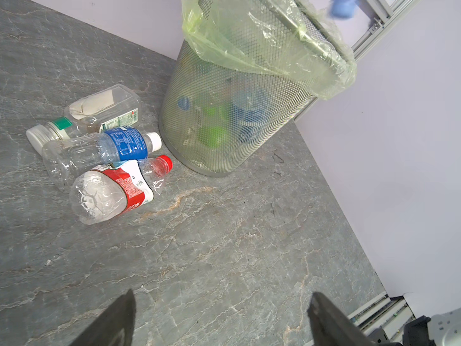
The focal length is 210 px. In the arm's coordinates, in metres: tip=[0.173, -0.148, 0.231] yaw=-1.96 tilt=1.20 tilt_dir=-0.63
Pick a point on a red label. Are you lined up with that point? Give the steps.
Red label: at (134, 193)
Where the gripper would land if lowered vertically: (110, 345)
Error right in the image ≈ -0.027 m, ignoring height (the point only appears right of the landing spot because of the viewpoint)
Error up in the image ≈ 0.145 m
Image right, in the arm's axes = (cos(yaw), sin(yaw)) = (cos(-1.96), sin(-1.96)) = (-0.379, -0.925)
Image up, in the arm's axes = (-sin(yaw), cos(yaw)) = (0.925, -0.379)
Move = error right × image right + error up × image up = -0.027 × (-0.379, -0.925) + 0.145 × (0.925, -0.379) = (0.144, -0.030) m
Target = tip + move = (0.173, -0.148) + (0.144, -0.030) = (0.317, -0.178) m
Distance to move = √(0.144² + (-0.030)²) = 0.147 m
Lined up (within 0.02 m)? 0.147 ≥ 0.02, so no
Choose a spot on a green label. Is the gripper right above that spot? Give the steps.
Green label: at (62, 122)
Where the gripper would land if lowered vertically: (110, 345)
Error right in the image ≈ -0.139 m
Error up in the image ≈ 0.231 m
Image right, in the arm's axes = (cos(yaw), sin(yaw)) = (cos(-1.96), sin(-1.96)) = (-0.379, -0.925)
Image up, in the arm's axes = (-sin(yaw), cos(yaw)) = (0.925, -0.379)
Move = error right × image right + error up × image up = -0.139 × (-0.379, -0.925) + 0.231 × (0.925, -0.379) = (0.266, 0.041) m
Target = tip + move = (0.173, -0.148) + (0.266, 0.041) = (0.439, -0.107) m
Distance to move = √(0.266² + 0.041²) = 0.269 m
Lined up (within 0.02 m)? 0.269 ≥ 0.02, so no
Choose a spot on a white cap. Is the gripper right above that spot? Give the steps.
White cap: at (157, 143)
Where the gripper would land if lowered vertically: (110, 345)
Error right in the image ≈ -0.008 m, ignoring height (the point only appears right of the landing spot because of the viewpoint)
Error up in the image ≈ 0.267 m
Image right, in the arm's axes = (cos(yaw), sin(yaw)) = (cos(-1.96), sin(-1.96)) = (-0.379, -0.925)
Image up, in the arm's axes = (-sin(yaw), cos(yaw)) = (0.925, -0.379)
Move = error right × image right + error up × image up = -0.008 × (-0.379, -0.925) + 0.267 × (0.925, -0.379) = (0.250, -0.094) m
Target = tip + move = (0.173, -0.148) + (0.250, -0.094) = (0.423, -0.242) m
Distance to move = √(0.250² + (-0.094)²) = 0.267 m
Lined up (within 0.02 m)? 0.267 ≥ 0.02, so no
